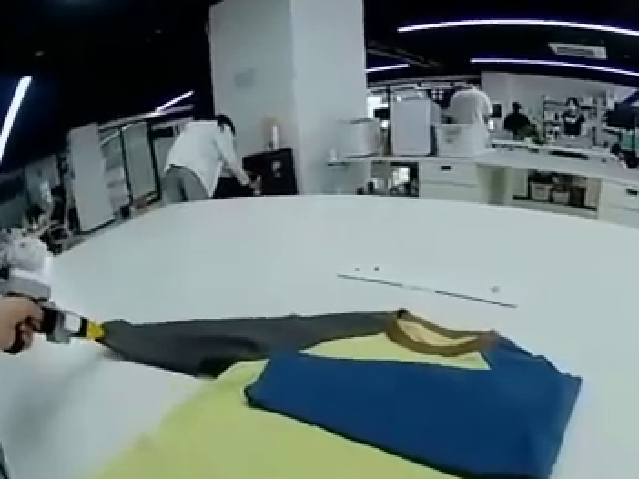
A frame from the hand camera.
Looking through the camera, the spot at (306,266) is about 689 millimeters away.
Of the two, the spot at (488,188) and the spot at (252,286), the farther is the spot at (488,188).
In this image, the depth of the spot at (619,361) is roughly 308 millimeters.
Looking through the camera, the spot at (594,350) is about 337 millimeters away.
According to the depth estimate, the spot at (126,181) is 5557 millimeters from the camera.
